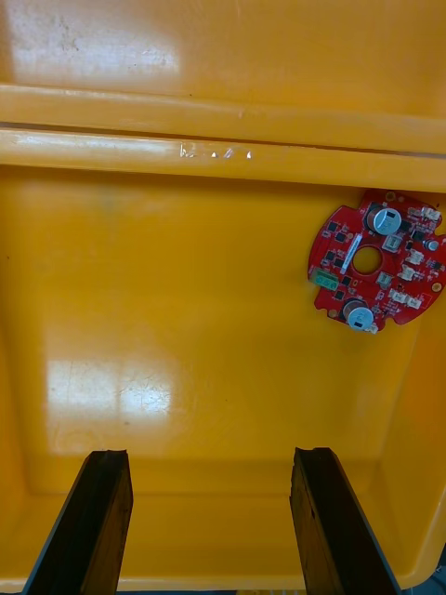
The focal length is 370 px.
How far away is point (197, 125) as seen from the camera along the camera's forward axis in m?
0.157

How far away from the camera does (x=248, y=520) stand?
0.985ft

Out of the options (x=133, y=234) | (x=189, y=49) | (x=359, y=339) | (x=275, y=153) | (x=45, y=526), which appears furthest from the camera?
(x=45, y=526)

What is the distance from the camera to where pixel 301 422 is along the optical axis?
0.295 meters

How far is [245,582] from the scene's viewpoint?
26.4cm

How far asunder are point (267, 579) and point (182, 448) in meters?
0.110

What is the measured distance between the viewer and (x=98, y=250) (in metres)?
0.238

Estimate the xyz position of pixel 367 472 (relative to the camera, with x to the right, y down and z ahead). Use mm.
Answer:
(134, 161, 316)

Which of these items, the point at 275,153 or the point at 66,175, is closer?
the point at 275,153

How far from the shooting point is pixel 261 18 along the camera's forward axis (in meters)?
0.198

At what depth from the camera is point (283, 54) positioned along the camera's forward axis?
0.673 feet

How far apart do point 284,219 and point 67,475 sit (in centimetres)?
27.2

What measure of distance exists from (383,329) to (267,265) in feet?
0.332

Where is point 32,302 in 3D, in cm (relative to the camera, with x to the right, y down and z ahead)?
(-12.4, 1.0, 25.0)

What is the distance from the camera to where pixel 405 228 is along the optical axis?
230mm

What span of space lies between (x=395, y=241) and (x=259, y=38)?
5.75 inches

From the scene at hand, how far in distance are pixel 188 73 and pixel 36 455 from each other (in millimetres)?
304

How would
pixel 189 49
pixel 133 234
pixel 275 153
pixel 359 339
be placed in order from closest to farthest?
pixel 275 153, pixel 189 49, pixel 133 234, pixel 359 339

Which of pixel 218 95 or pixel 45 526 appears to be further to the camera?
pixel 45 526

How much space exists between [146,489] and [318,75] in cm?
33.5

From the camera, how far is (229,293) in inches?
9.97

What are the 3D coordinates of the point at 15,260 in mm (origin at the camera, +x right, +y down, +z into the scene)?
(-131, -18, 239)

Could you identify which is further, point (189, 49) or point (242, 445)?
point (242, 445)
